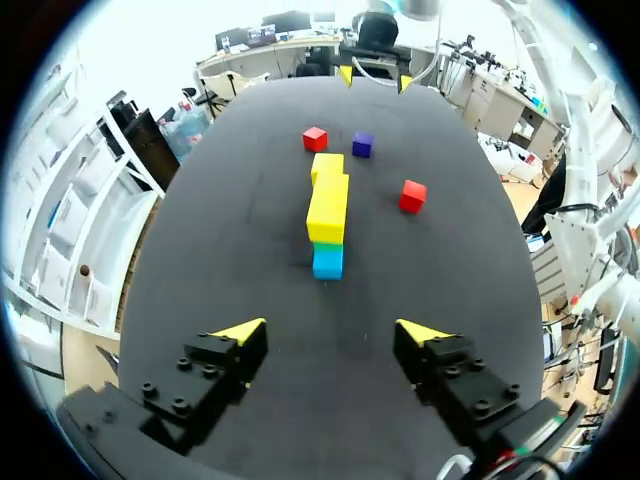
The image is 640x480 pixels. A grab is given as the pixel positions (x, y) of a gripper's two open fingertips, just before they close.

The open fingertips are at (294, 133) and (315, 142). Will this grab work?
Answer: No

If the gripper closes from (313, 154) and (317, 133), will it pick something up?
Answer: Yes

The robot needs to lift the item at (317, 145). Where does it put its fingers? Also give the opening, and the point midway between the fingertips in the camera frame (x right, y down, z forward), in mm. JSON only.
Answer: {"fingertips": [[298, 137], [324, 155]], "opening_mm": 76, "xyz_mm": [-34, -175, 342]}

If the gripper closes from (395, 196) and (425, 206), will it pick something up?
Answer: Yes

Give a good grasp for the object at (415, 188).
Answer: [[393, 194], [427, 206]]

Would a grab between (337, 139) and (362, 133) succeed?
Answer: No

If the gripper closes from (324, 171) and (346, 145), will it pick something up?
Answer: No

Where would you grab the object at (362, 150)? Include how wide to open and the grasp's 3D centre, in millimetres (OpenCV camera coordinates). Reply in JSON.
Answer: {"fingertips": [[347, 146], [377, 151]], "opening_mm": 53, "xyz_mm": [56, -166, 337]}

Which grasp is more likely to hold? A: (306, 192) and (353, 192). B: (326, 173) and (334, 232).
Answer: A

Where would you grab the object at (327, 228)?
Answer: [[305, 204], [357, 203]]

